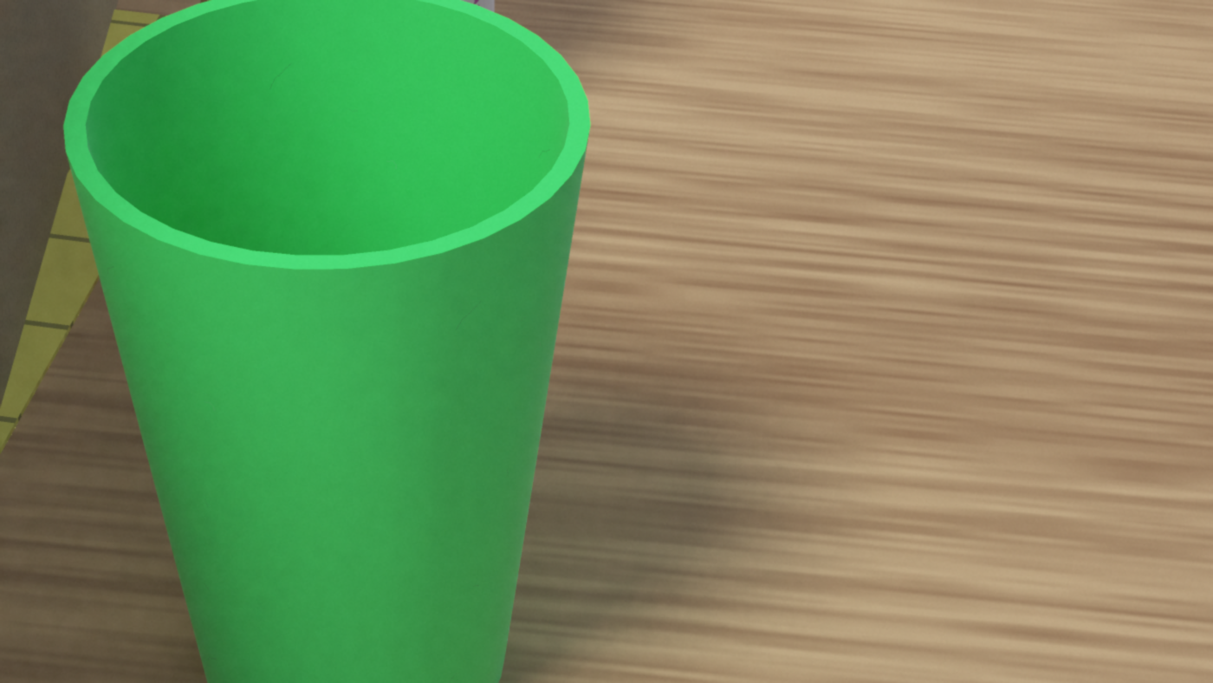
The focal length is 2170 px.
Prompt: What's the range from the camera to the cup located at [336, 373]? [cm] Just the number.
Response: 29

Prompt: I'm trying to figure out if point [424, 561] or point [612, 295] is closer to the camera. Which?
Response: point [424, 561]

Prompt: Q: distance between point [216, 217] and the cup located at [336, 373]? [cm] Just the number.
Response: 6

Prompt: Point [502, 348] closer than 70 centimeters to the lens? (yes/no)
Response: yes

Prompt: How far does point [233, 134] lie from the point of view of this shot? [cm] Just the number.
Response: 34

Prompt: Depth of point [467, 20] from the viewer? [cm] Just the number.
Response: 33

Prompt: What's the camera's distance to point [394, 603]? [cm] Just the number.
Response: 33

